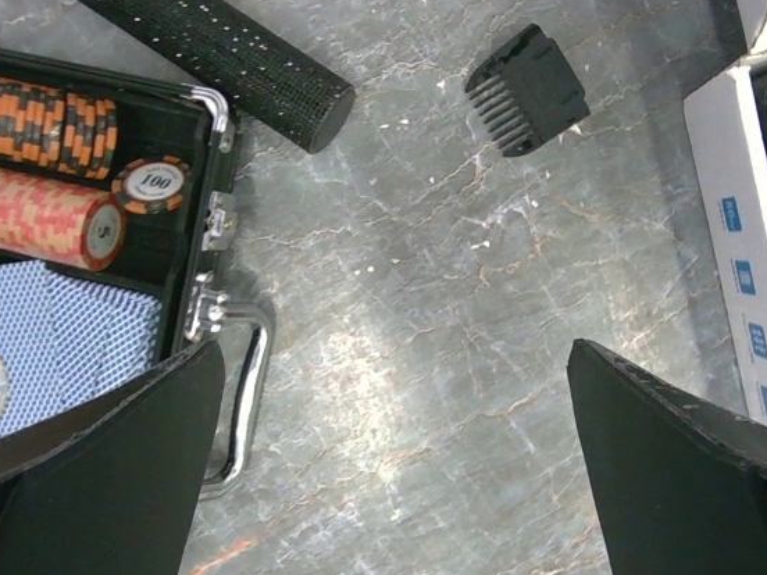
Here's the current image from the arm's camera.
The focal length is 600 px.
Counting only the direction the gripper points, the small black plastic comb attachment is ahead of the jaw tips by eighteen centimetres.
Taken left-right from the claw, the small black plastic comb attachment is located six centimetres right.
